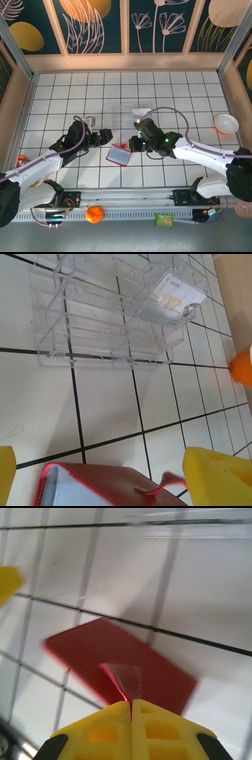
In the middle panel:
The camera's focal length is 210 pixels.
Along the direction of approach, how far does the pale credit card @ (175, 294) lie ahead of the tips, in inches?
7.3 inches
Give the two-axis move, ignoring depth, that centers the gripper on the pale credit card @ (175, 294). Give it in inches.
right: 3.5 inches, up: 2.2 inches
